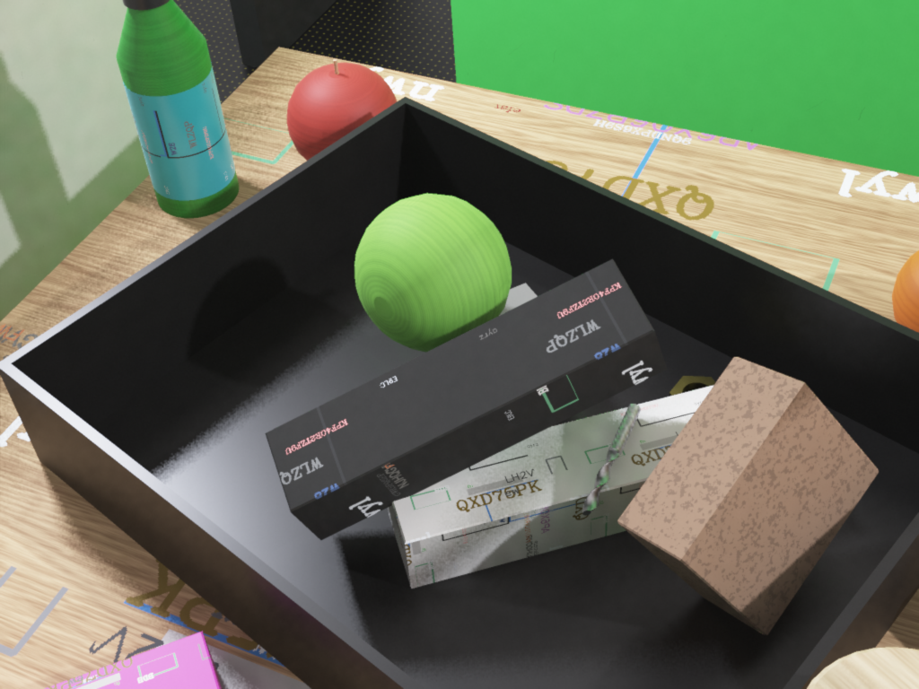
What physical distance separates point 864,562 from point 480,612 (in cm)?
18.6

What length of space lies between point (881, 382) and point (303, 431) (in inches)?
11.49

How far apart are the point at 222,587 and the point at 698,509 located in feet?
0.723

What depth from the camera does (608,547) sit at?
61.0 cm

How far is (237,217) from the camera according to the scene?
70.1 cm

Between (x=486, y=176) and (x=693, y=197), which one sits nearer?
(x=486, y=176)

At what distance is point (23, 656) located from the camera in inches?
23.16

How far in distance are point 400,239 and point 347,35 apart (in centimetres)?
178.5

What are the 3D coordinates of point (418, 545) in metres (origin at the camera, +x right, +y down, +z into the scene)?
(-0.019, 0.093, 0.577)

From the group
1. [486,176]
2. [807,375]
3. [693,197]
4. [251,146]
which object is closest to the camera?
[807,375]

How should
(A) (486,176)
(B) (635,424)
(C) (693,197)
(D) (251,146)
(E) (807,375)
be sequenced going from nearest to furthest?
1. (B) (635,424)
2. (E) (807,375)
3. (A) (486,176)
4. (C) (693,197)
5. (D) (251,146)

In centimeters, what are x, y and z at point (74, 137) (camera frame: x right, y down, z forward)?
(-30.2, -16.3, 97.6)

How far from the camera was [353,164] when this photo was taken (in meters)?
0.758

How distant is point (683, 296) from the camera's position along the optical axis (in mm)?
696

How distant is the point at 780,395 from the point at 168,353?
35.3 cm

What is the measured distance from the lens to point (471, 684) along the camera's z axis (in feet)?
1.838

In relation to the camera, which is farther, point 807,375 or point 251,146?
point 251,146

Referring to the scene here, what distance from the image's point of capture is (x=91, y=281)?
0.782 meters

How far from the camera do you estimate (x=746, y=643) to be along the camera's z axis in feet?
1.861

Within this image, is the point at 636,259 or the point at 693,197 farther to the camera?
the point at 693,197

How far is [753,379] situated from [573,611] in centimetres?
14.1

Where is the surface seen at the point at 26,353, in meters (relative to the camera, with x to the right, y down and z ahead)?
(-0.219, 0.004, 0.628)

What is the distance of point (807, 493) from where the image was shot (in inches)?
21.33
